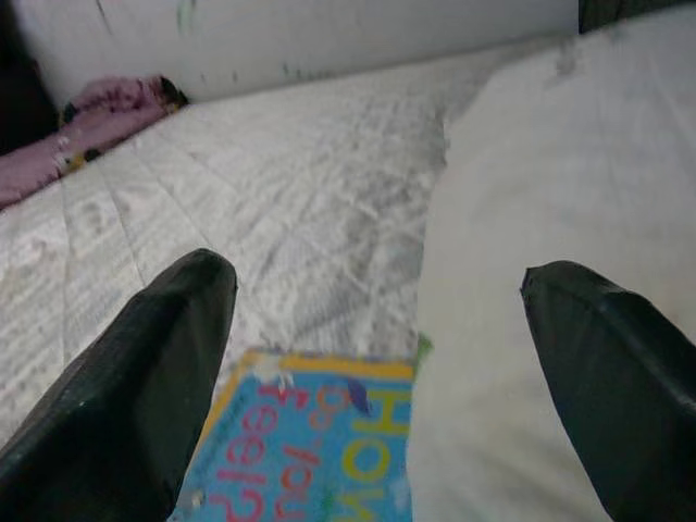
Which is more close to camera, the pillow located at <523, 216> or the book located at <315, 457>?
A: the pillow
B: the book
A
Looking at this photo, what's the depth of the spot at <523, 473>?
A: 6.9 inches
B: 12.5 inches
A
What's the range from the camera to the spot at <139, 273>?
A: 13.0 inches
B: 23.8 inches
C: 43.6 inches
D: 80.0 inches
B
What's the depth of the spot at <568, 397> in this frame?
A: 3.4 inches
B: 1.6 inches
A
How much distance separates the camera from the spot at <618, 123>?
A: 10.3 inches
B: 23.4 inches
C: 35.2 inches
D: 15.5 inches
A
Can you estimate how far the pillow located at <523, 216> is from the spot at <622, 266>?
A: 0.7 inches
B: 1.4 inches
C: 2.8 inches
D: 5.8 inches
C
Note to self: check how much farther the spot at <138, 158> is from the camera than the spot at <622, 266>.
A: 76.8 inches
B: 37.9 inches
B
